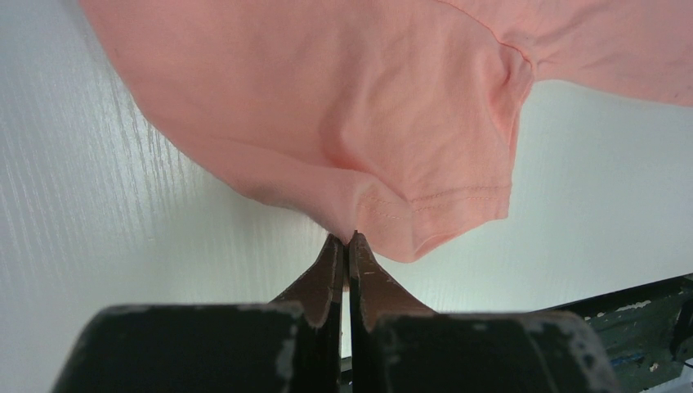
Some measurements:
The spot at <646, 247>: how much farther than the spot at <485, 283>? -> Roughly 5.2cm farther from the camera.
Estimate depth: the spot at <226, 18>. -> It's 14.6cm away.
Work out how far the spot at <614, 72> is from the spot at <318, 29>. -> 19.4cm
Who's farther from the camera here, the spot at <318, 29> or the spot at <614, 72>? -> That would be the spot at <614, 72>.
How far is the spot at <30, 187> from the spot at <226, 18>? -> 10.4cm
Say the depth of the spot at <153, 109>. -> Roughly 14.5cm.
